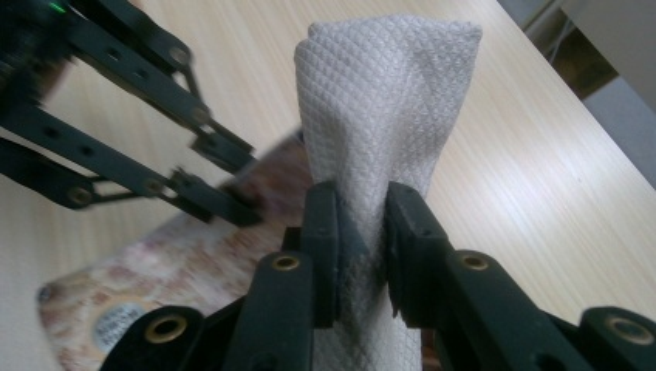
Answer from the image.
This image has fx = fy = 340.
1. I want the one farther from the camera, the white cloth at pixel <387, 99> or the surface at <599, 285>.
surface at <599, 285>
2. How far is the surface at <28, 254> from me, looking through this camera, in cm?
17.0
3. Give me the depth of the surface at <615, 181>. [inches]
14.7
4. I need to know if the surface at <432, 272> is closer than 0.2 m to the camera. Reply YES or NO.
YES
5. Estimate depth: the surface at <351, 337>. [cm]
8.4
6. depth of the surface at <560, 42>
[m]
1.541
